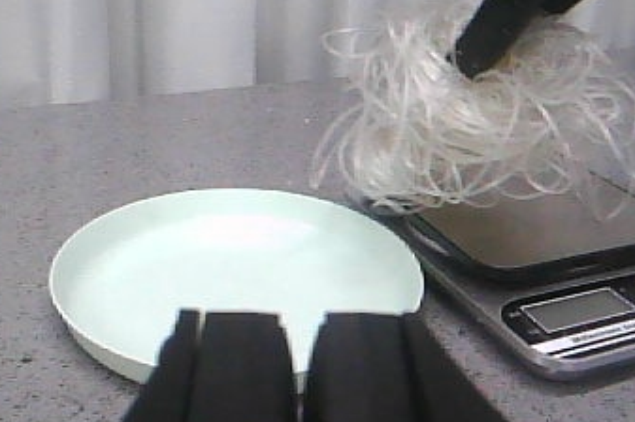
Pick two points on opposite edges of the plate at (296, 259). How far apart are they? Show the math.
Real span ≈ 18.3 cm
Opposite edges: (49, 286), (422, 282)
Span in the image = √((422 − 49)² + (286 − 282)²) = 373 px
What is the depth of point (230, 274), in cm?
49.1
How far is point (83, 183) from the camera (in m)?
0.599
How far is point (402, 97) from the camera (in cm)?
44.7
